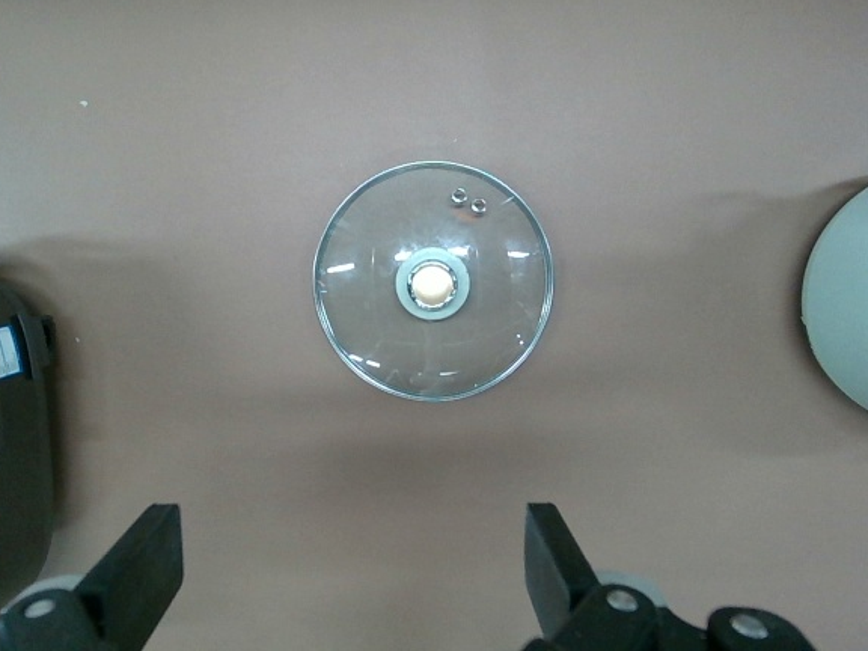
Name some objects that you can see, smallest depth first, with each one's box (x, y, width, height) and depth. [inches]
1. glass pot lid: [313, 161, 240, 240], 21.3 in
2. light teal round object: [395, 247, 75, 74], 21.8 in

